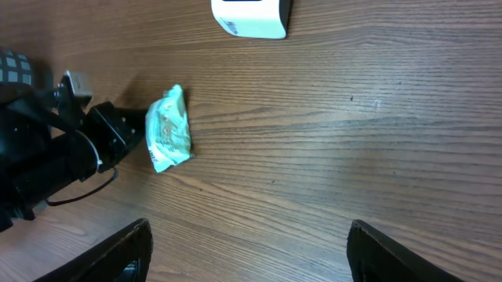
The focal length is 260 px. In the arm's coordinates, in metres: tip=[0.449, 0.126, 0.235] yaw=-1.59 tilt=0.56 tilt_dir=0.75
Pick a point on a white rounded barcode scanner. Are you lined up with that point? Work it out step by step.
White rounded barcode scanner: at (255, 19)
Where the gripper would land: (327, 161)
Error right in the picture ~ -0.078 m
Error up in the picture ~ 0.169 m
Picture right, in the arm's axes = (cos(yaw), sin(yaw)) = (cos(-1.59), sin(-1.59)) = (-0.019, -1.000)
Picture up, in the arm's axes = (-sin(yaw), cos(yaw)) = (1.000, -0.019)
Move = error right * picture right + error up * picture up = -0.078 * (-0.019, -1.000) + 0.169 * (1.000, -0.019) = (0.170, 0.075) m
Target = tip + move = (0.449, 0.126) + (0.170, 0.075) = (0.619, 0.201) m
Length of the move = sqrt(0.170**2 + 0.075**2) = 0.186 m
Lined up (within 0.02 m)? 0.186 >= 0.02, so no
